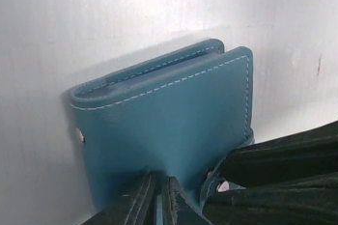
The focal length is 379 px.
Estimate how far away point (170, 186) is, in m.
0.12
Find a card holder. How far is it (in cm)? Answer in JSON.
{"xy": [164, 121], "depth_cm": 14.7}
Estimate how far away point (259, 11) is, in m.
0.18
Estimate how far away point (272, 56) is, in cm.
19.5
